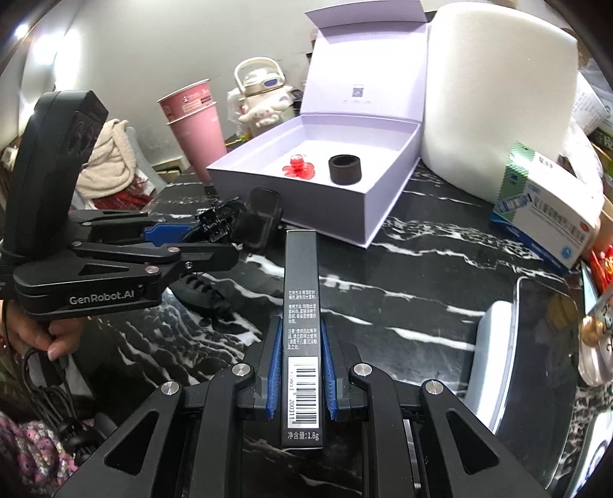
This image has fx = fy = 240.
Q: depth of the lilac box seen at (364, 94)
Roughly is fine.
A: That's 30 cm.
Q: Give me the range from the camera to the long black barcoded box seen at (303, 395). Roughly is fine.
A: Estimated at 9 cm.
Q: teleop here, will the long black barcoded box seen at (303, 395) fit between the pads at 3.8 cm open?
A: Yes.
